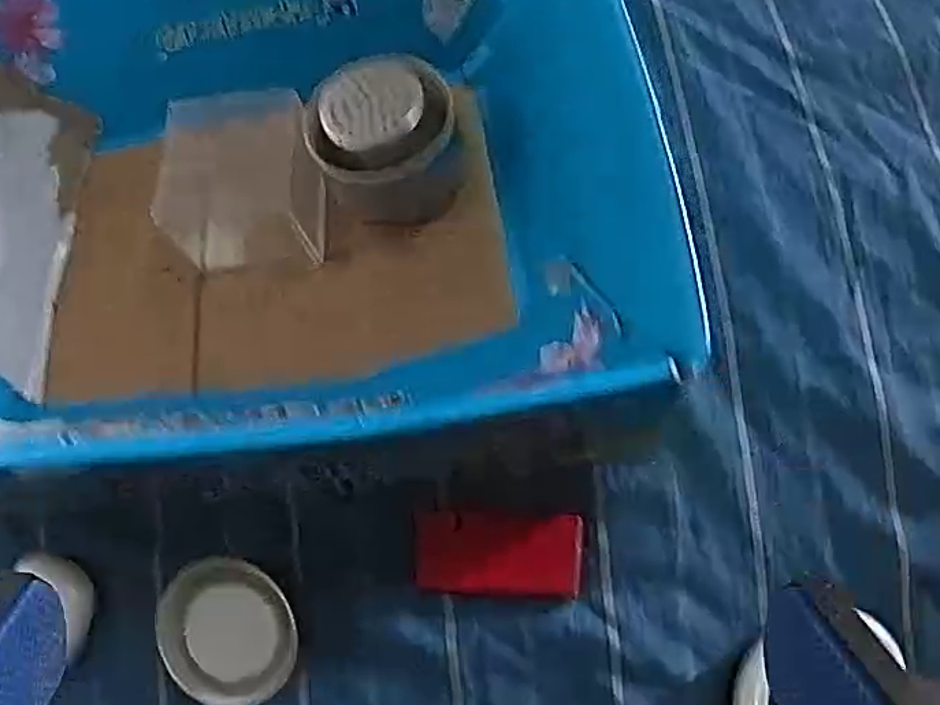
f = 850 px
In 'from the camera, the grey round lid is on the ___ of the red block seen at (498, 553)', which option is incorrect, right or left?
right
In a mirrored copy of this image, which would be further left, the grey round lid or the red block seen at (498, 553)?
the red block
